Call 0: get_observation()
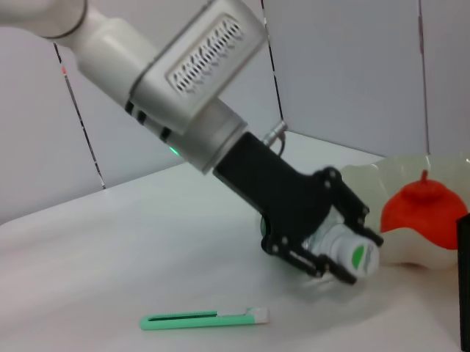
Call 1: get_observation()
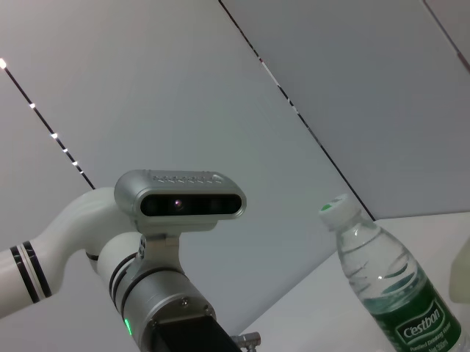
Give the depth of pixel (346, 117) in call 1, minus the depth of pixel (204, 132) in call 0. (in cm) 41.7 centimetres
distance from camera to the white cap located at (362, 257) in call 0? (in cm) 35.5 centimetres
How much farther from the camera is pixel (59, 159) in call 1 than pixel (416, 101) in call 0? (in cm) 15.3 centimetres
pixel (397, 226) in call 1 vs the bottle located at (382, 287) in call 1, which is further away pixel (397, 226) in call 1
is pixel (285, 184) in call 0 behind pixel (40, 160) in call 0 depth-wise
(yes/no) no
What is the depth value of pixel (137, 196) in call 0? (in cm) 78.8 centimetres
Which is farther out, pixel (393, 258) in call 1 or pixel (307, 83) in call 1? pixel (307, 83) in call 1
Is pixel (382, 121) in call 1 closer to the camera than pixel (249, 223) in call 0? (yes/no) no
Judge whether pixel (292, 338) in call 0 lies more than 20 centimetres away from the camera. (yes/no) yes
